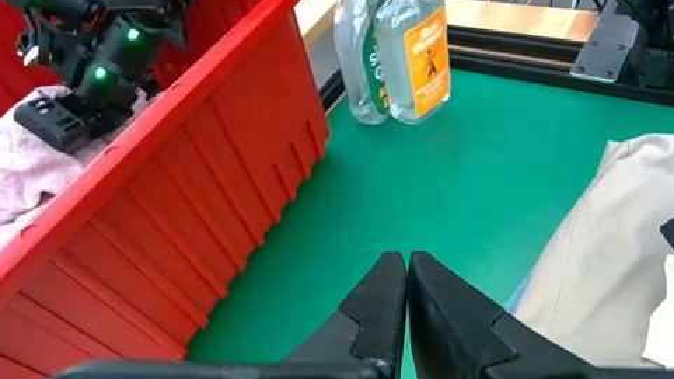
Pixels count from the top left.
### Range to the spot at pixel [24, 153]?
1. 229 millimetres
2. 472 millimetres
2

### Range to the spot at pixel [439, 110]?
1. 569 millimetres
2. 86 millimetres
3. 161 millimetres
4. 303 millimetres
1

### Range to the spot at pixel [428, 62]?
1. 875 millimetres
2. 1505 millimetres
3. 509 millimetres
3

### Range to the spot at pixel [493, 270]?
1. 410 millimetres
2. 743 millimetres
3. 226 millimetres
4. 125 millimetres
1

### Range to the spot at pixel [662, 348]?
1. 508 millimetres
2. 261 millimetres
2

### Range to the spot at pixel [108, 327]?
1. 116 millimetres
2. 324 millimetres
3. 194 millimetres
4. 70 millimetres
2

